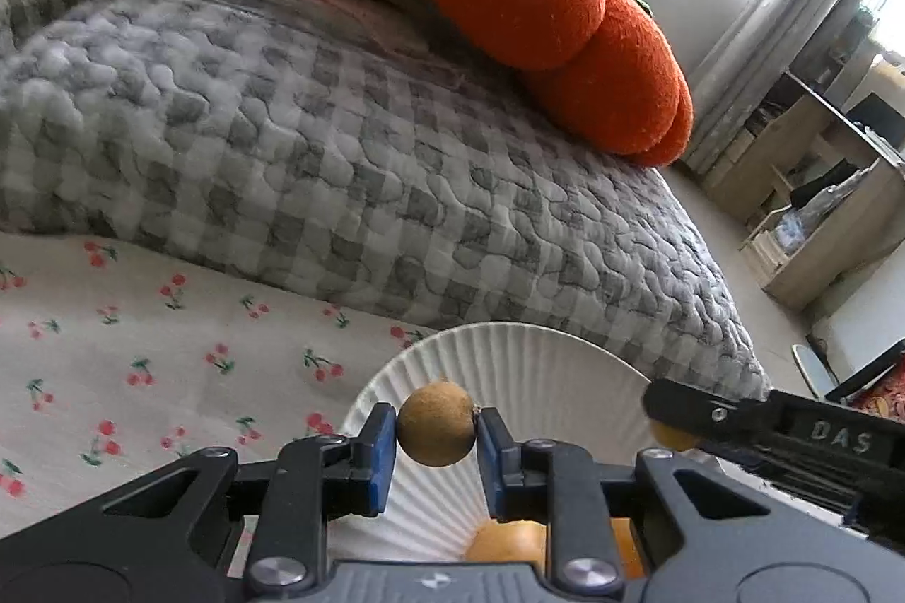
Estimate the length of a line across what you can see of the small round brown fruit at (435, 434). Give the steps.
Actual span: about 2.3 cm
Opposite edges: (433, 383), (437, 467)
Apparent span = sqrt((437 - 433)^2 + (467 - 383)^2) = 84 px
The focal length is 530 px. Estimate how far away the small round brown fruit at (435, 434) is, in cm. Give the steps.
Depth = focal length * actual span / apparent span = 530 * 2.3 / 84 = 14.5 cm
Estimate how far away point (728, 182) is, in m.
2.034
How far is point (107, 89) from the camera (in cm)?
19.0
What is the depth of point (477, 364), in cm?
22.3
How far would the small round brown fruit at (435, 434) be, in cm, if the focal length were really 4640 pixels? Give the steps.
Depth = focal length * actual span / apparent span = 4640 * 2.3 / 84 = 127.0 cm
